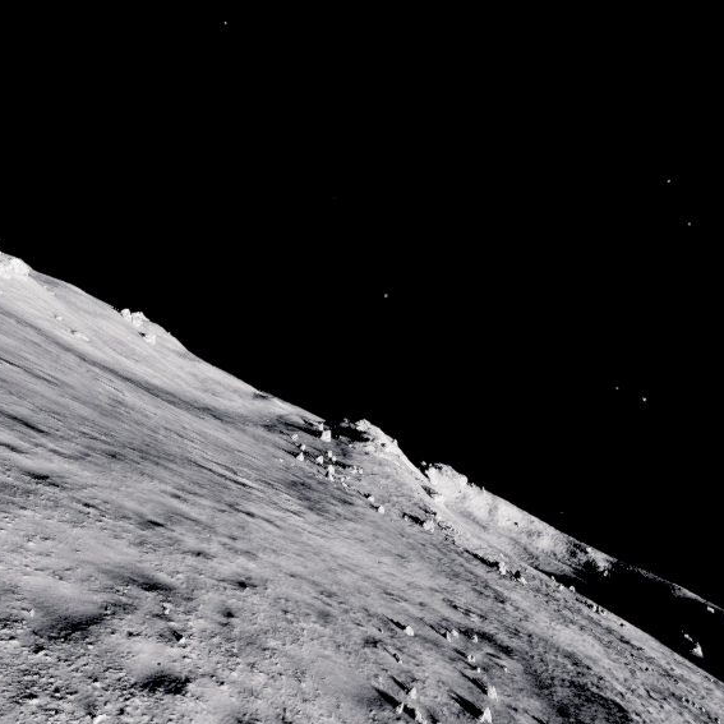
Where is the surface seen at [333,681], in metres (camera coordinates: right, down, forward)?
(-0.46, 5.07, 6.34)

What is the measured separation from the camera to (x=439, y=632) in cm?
1302

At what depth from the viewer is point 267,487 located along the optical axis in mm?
21584

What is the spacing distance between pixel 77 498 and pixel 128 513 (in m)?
1.03

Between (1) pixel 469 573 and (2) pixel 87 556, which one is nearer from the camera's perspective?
(2) pixel 87 556

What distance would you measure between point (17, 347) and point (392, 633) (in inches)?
730

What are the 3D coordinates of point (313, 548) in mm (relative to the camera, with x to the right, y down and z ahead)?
(-1761, 6715, 14424)

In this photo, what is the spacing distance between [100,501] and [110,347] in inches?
2669

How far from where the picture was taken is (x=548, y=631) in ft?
90.0

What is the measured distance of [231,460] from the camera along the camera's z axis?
77.3ft

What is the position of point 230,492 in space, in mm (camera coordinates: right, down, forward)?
(-5065, 5045, 15422)

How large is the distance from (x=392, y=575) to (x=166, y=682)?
15224 mm

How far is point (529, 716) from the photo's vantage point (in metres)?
10.0

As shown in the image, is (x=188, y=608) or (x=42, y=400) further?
(x=42, y=400)

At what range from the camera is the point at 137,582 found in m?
5.70

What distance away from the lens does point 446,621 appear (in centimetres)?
1499

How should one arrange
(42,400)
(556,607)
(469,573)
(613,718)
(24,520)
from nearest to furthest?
(24,520), (42,400), (613,718), (469,573), (556,607)

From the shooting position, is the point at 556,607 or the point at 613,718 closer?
the point at 613,718

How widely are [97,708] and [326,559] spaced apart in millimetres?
11158

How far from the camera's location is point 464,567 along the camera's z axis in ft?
125

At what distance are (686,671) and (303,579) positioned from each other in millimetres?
67663

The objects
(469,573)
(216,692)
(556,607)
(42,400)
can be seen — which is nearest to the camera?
(216,692)

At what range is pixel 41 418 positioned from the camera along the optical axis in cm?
1013
